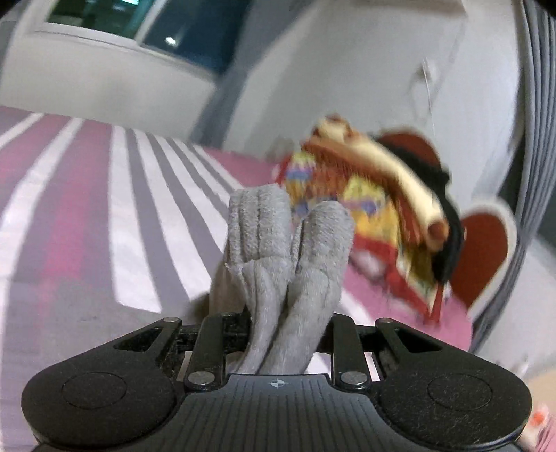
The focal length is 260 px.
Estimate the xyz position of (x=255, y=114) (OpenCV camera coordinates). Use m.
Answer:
(-0.190, -0.978, 1.883)

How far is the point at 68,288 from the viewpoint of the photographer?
205 mm

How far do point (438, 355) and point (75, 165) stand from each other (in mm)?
629

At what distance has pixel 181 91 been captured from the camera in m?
1.494

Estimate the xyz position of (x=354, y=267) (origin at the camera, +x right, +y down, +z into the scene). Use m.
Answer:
(0.173, 0.068, 0.572)

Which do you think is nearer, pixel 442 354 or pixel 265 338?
pixel 442 354

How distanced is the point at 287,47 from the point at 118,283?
6.996ft

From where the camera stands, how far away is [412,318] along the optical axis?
485 mm

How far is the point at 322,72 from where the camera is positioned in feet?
5.180

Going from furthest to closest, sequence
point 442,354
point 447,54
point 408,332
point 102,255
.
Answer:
1. point 447,54
2. point 102,255
3. point 408,332
4. point 442,354

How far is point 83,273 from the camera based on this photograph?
23.4 cm

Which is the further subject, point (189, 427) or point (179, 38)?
point (179, 38)

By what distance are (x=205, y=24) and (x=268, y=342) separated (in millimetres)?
2014

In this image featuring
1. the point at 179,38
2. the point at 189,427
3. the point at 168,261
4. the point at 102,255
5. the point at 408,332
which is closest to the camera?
the point at 189,427

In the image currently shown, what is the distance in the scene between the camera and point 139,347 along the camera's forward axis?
76 millimetres

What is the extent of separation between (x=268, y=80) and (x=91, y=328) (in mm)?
2069

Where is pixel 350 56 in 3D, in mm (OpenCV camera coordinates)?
(483, -1229, 1389)

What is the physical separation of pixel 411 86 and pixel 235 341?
150.9 cm

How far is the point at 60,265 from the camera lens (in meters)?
0.221

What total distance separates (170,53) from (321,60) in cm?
108.8

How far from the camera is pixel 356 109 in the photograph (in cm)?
137.1

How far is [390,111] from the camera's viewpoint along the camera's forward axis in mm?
1202

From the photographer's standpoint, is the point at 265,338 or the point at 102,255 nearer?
the point at 265,338
